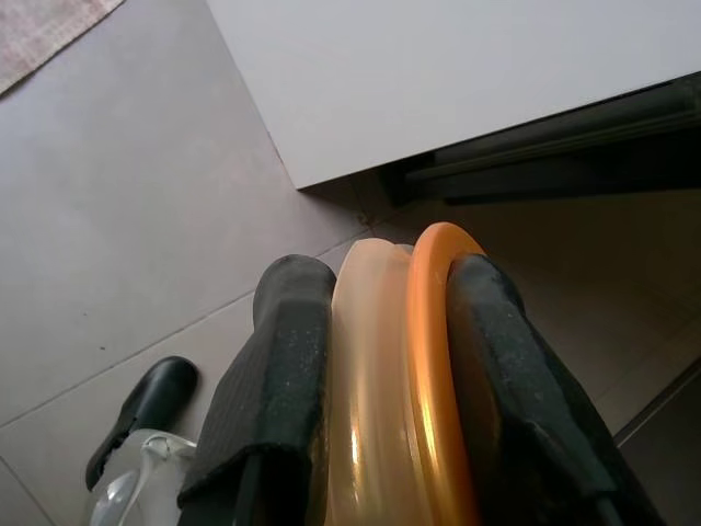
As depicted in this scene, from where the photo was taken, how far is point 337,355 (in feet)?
0.248

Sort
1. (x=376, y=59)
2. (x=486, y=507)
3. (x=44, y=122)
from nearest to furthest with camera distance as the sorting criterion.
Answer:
(x=486, y=507) < (x=376, y=59) < (x=44, y=122)

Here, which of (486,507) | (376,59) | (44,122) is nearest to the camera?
(486,507)

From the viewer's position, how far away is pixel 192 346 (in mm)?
635

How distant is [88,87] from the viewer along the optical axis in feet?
1.843

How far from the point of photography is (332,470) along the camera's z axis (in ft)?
0.226

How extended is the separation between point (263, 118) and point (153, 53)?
0.531 feet

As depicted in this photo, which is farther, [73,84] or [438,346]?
[73,84]

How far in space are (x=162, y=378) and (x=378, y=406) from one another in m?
0.613

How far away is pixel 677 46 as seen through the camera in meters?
0.164

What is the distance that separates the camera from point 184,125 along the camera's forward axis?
60.3 cm

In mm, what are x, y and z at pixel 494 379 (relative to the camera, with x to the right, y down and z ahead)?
(19, 16, 62)

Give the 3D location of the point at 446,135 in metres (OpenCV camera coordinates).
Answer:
(0.062, -0.088, 0.306)

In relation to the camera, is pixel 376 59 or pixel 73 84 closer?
pixel 376 59

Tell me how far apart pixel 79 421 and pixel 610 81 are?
69.1 centimetres

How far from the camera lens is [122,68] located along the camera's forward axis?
57.3cm

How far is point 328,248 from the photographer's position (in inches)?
27.48

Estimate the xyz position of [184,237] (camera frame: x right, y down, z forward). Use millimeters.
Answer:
(-240, -36, 616)

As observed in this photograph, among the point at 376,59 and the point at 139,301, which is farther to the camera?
the point at 139,301

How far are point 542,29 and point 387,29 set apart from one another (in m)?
0.128

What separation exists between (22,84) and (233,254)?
327mm

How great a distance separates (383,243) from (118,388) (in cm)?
63.0

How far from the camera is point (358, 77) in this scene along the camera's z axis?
1.198ft
